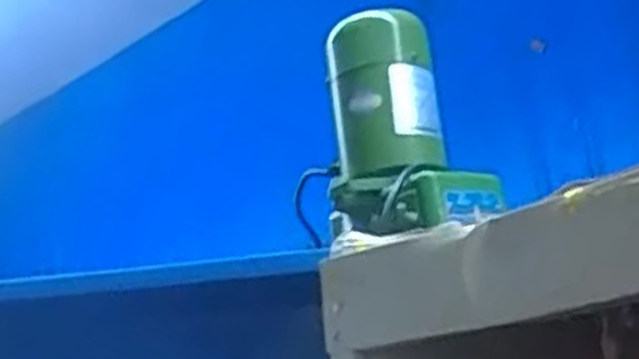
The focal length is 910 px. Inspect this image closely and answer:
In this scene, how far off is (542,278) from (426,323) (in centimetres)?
7.5

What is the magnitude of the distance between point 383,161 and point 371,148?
0.021m

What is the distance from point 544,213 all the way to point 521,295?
0.045m

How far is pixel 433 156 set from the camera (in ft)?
3.055

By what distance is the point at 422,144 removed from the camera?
92.9 cm

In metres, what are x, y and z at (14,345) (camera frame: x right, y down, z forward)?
(-0.323, 0.176, 0.937)

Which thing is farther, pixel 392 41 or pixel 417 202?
pixel 392 41

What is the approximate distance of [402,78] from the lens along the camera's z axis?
94.8cm

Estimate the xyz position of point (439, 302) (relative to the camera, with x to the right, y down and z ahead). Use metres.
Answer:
(0.068, 0.070, 0.527)

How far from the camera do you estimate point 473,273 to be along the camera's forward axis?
516 millimetres

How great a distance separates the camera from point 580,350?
0.631m

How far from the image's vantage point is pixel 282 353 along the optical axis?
0.829 metres

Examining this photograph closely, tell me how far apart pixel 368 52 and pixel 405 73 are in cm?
5.3

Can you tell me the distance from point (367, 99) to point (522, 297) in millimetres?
479

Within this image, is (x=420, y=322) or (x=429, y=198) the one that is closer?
(x=420, y=322)

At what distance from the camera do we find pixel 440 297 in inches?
20.77

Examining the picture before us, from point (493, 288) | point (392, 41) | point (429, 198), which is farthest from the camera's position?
point (392, 41)

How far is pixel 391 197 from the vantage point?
2.926 feet

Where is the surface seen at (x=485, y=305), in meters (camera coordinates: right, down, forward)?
(0.089, 0.068, 0.503)

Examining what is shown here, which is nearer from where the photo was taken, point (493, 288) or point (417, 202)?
point (493, 288)

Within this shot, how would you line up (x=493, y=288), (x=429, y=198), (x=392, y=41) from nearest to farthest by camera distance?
(x=493, y=288), (x=429, y=198), (x=392, y=41)

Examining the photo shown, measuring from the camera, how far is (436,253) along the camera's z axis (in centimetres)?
53.6

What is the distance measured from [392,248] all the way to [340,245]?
2.17 inches
